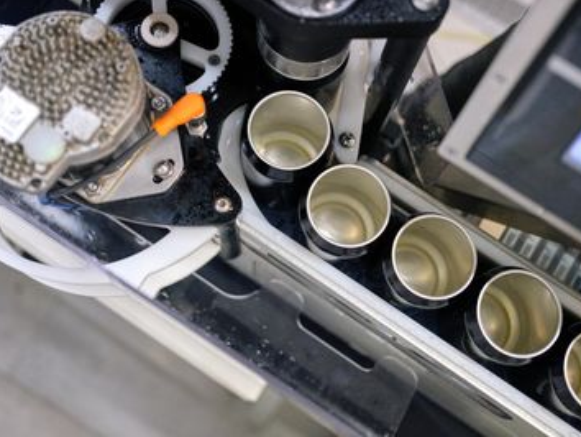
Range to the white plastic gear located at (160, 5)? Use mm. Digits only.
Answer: 923
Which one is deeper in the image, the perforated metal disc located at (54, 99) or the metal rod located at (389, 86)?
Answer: metal rod
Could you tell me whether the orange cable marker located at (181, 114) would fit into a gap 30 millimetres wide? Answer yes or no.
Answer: yes
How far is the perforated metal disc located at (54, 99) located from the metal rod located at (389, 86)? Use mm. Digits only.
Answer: 257
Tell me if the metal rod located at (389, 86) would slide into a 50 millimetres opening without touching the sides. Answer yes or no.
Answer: yes
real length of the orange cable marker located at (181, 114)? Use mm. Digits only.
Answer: 40
